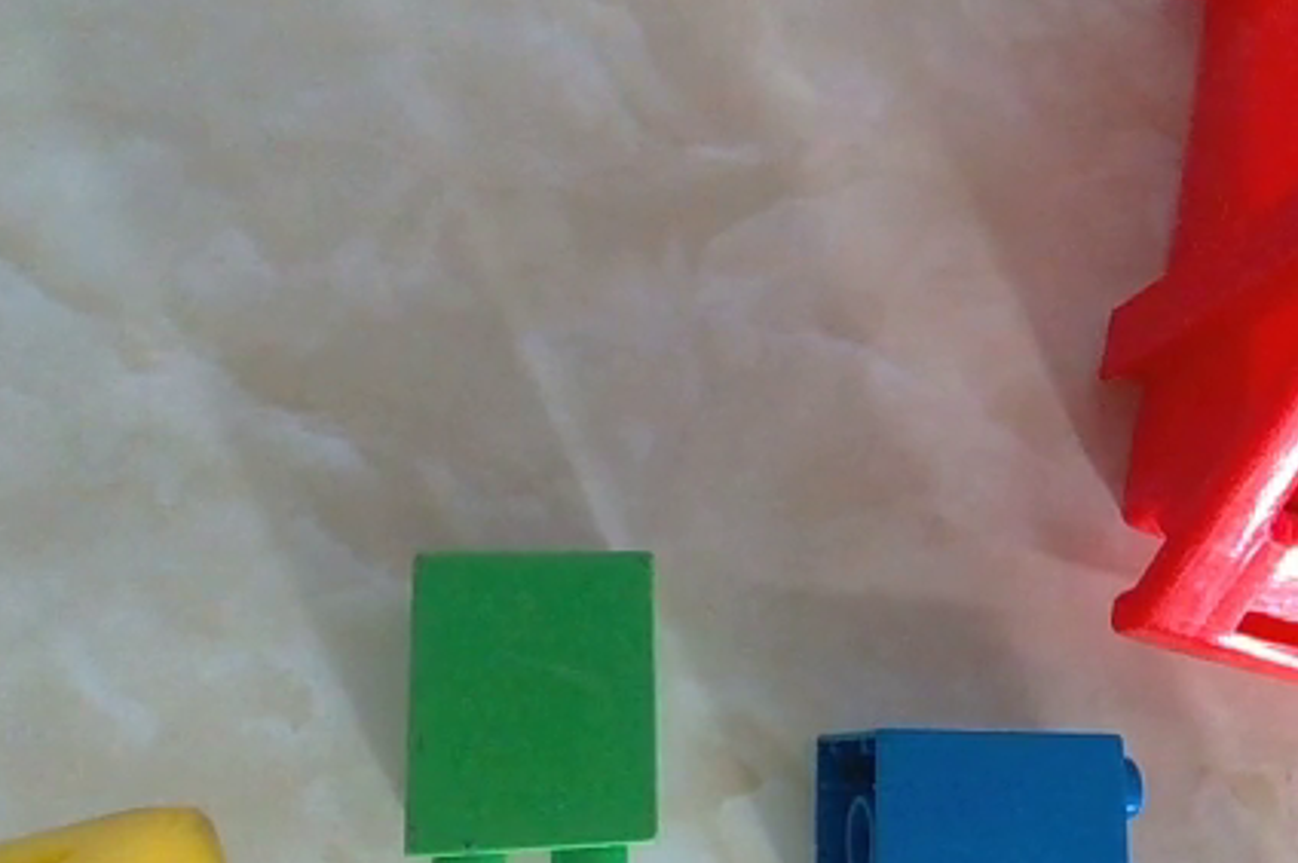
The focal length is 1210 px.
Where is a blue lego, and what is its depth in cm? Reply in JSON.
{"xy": [971, 843], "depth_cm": 16.7}
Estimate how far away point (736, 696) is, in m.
0.195
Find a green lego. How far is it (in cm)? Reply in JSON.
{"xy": [528, 641], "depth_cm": 15.8}
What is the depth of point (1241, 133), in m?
0.219
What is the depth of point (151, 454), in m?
0.181
